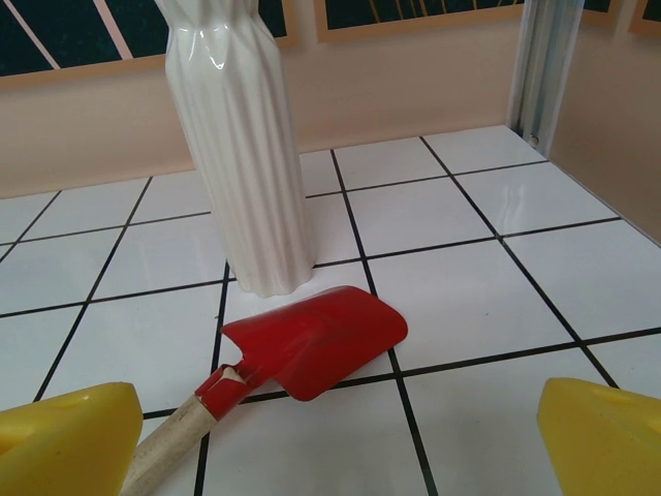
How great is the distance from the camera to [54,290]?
30.2cm

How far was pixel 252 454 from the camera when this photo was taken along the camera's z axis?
0.619ft

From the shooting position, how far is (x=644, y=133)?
0.336 metres

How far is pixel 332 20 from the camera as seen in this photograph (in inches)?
16.23

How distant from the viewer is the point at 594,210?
0.311 meters

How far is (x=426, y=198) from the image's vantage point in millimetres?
349

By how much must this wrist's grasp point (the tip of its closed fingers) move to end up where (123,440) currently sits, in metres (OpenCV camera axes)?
(-0.047, 0.006, -0.006)

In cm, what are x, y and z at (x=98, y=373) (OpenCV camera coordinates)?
(-13.5, 7.1, 23.6)

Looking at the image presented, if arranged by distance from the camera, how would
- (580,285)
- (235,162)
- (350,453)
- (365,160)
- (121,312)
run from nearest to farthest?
(350,453) → (235,162) → (580,285) → (121,312) → (365,160)

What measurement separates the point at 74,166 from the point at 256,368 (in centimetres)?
40.5

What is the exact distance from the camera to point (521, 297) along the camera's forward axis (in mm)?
249

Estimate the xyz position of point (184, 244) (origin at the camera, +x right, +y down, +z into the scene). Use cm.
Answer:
(-11.9, -0.7, 33.3)

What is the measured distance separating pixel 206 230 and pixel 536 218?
265mm

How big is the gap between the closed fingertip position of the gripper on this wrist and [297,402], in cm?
12.3

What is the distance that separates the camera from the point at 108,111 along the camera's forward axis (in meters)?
0.436

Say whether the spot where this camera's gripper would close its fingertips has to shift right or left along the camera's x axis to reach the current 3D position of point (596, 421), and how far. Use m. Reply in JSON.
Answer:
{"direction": "right", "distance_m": 0.047}

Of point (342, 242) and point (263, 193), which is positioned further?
point (342, 242)

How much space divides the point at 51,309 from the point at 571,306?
1.128ft

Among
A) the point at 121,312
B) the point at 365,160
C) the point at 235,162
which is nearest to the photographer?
the point at 235,162

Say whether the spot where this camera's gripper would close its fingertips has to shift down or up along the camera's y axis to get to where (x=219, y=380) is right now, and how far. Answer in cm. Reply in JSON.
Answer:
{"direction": "down", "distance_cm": 2.4}

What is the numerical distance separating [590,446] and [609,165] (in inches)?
14.99

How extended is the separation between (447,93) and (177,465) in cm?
45.0

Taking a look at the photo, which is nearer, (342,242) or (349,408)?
(349,408)

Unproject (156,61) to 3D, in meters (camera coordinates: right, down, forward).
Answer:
(-0.178, -0.196, 0.415)

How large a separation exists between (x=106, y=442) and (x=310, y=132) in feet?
1.422

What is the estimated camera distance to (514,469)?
172mm
